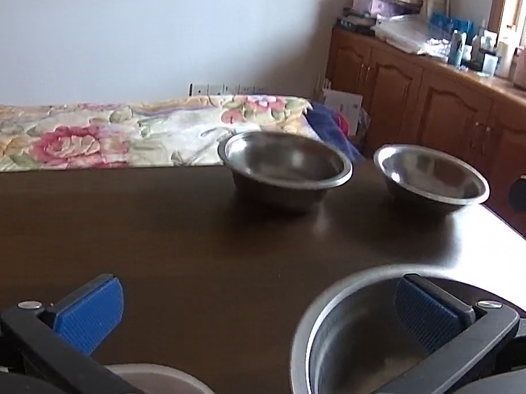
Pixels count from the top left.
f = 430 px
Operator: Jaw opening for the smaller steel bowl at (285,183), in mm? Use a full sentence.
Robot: The smaller steel bowl at (285,183) has a width of 118 millimeters.
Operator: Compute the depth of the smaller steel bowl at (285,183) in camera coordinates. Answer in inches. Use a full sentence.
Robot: The camera sees the smaller steel bowl at (285,183) at a depth of 14.7 inches.
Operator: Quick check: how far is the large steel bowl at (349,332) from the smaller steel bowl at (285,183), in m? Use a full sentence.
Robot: The 3D distance between the large steel bowl at (349,332) and the smaller steel bowl at (285,183) comes to 0.170 meters.
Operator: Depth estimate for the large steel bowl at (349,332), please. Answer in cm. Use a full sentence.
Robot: Measured from the camera, the large steel bowl at (349,332) is 22.7 centimeters away.
